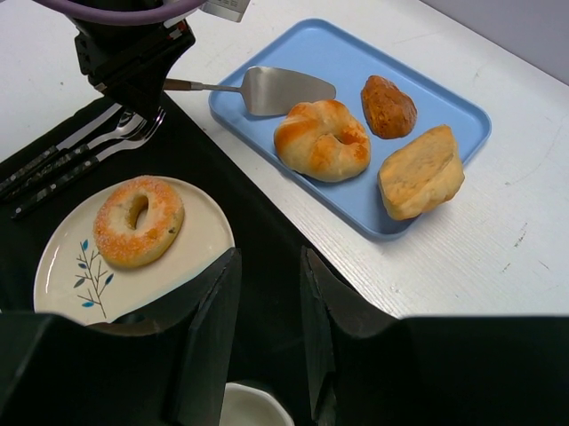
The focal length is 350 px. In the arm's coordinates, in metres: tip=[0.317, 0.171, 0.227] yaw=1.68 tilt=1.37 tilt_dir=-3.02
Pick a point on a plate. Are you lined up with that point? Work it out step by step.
Plate: at (77, 286)
Going straight down, the gripper lands at: (286, 332)
Offset right in the picture ~ -0.214 m
Offset up in the picture ~ 0.044 m
Picture right, in the arm's axes = (cos(yaw), sin(yaw)) = (cos(1.68), sin(1.68)) = (-0.109, 0.994)
Picture up, in the arm's axes = (-sin(yaw), cos(yaw)) = (-0.994, -0.109)
Move = offset right * picture right + offset up * picture up = -0.214 * (-0.109, 0.994) + 0.044 * (-0.994, -0.109) = (-0.020, -0.218) m
Goal = tip + move = (0.317, 0.171) + (-0.020, -0.218) = (0.297, -0.047) m
Distance to move = sqrt((-0.020)**2 + (-0.218)**2) = 0.219 m
Lined up (within 0.02 m)? 0.219 >= 0.02, so no
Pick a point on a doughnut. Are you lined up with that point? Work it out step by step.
Doughnut: at (127, 244)
Going straight down, the gripper lands at: (286, 332)
Offset right in the picture ~ -0.151 m
Offset up in the picture ~ 0.074 m
Picture right, in the arm's axes = (cos(yaw), sin(yaw)) = (cos(1.68), sin(1.68)) = (-0.109, 0.994)
Picture up, in the arm's axes = (-sin(yaw), cos(yaw)) = (-0.994, -0.109)
Move = offset right * picture right + offset up * picture up = -0.151 * (-0.109, 0.994) + 0.074 * (-0.994, -0.109) = (-0.057, -0.158) m
Goal = tip + move = (0.317, 0.171) + (-0.057, -0.158) = (0.260, 0.013) m
Distance to move = sqrt((-0.057)**2 + (-0.158)**2) = 0.168 m
Lined up (within 0.02 m)? 0.168 >= 0.02, so no
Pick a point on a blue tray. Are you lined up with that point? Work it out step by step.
Blue tray: at (315, 48)
Going straight down, the gripper lands at: (286, 332)
Offset right in the picture ~ 0.038 m
Offset up in the picture ~ 0.390 m
Picture right, in the arm's axes = (cos(yaw), sin(yaw)) = (cos(1.68), sin(1.68)) = (-0.109, 0.994)
Picture up, in the arm's axes = (-sin(yaw), cos(yaw)) = (-0.994, -0.109)
Move = offset right * picture right + offset up * picture up = 0.038 * (-0.109, 0.994) + 0.390 * (-0.994, -0.109) = (-0.392, -0.005) m
Goal = tip + move = (0.317, 0.171) + (-0.392, -0.005) = (-0.075, 0.166) m
Distance to move = sqrt((-0.392)**2 + (-0.005)**2) = 0.392 m
Lined up (within 0.02 m)? 0.392 >= 0.02, so no
